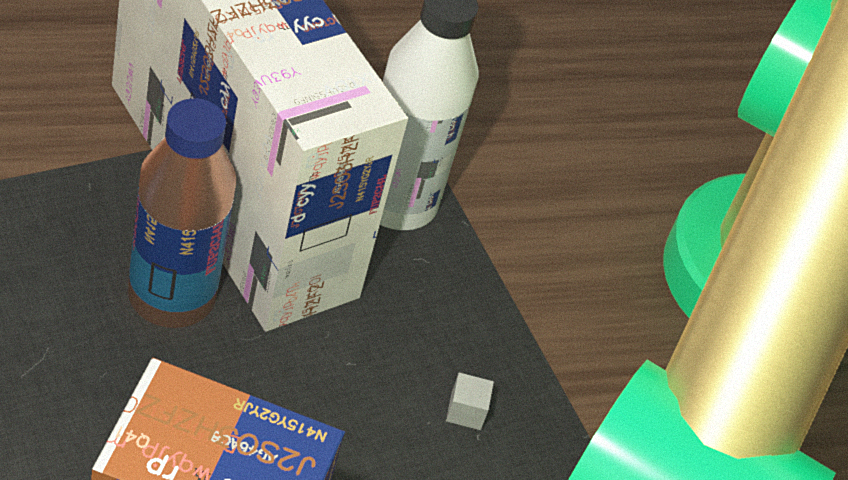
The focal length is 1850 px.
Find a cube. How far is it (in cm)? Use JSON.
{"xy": [469, 401], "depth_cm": 102.5}
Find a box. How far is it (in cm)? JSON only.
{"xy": [278, 136], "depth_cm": 95.4}
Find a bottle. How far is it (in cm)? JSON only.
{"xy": [431, 106], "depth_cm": 103.6}
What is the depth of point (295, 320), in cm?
106.0
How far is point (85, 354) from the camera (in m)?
1.020
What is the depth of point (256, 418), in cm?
82.5
